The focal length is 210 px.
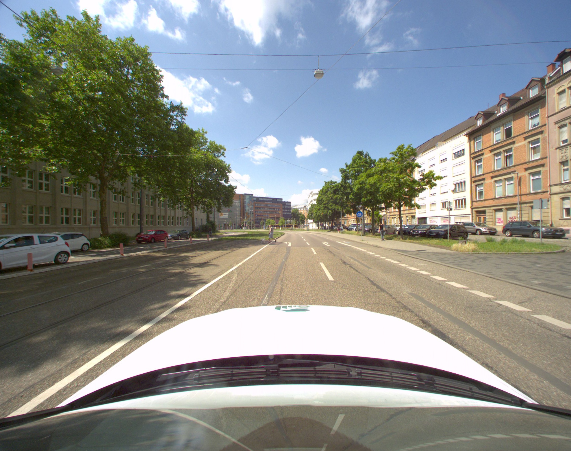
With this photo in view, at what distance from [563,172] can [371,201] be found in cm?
1796

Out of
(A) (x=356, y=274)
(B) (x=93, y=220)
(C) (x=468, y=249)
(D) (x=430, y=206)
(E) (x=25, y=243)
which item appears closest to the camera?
(A) (x=356, y=274)

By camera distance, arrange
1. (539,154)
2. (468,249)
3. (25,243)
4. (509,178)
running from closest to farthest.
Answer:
1. (25,243)
2. (468,249)
3. (539,154)
4. (509,178)

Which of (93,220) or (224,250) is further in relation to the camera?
(93,220)

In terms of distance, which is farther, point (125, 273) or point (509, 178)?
point (509, 178)

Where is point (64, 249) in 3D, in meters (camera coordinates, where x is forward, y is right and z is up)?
(9.99, -10.52, -1.18)

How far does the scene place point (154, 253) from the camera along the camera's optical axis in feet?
44.4

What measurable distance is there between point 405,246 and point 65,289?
17049 millimetres

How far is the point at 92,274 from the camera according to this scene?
7.60 meters

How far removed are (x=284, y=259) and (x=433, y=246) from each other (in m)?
10.4

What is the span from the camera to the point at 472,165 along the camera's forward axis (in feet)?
103

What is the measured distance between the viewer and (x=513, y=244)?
13.4 metres

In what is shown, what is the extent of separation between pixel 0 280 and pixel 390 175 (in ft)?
73.0

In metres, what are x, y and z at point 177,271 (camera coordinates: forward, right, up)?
(7.66, -4.03, -1.69)

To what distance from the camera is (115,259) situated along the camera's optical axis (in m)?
10.9

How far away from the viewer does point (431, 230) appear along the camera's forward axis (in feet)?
65.2

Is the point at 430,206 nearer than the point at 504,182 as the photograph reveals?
No

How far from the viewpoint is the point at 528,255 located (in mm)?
10430

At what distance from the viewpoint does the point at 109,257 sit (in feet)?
39.2

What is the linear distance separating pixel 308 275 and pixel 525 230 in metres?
26.8

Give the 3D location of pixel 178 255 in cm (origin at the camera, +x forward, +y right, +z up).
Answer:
(1226, -636, -175)

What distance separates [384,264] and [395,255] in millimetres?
3135

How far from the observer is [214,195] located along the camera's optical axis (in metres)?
40.4
